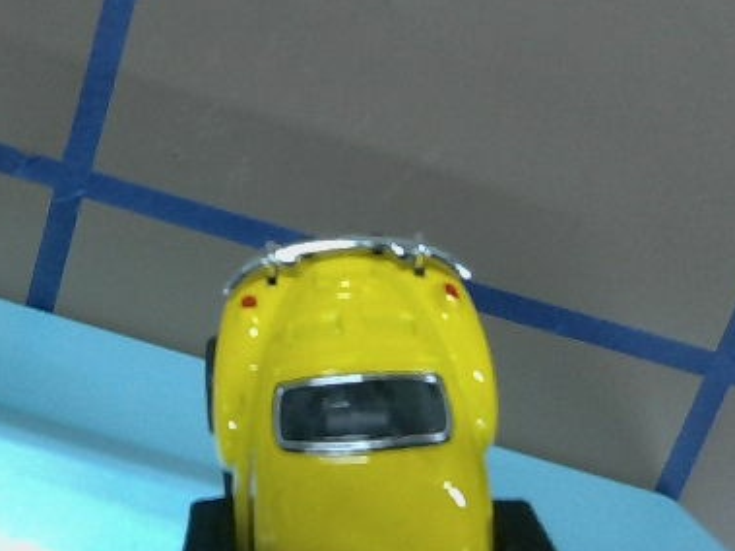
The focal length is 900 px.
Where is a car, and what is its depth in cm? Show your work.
Position in the image: (351, 373)
Edges: (223, 464), (483, 464)
Span in the image = 483 - 223 = 260 px
True span ≈ 4.0 cm
Distance = focal length × true span / span in the image = 900 × 4.0 / 260 = 13.8 cm
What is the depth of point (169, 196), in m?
0.31
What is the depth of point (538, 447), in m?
0.33
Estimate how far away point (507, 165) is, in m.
0.31
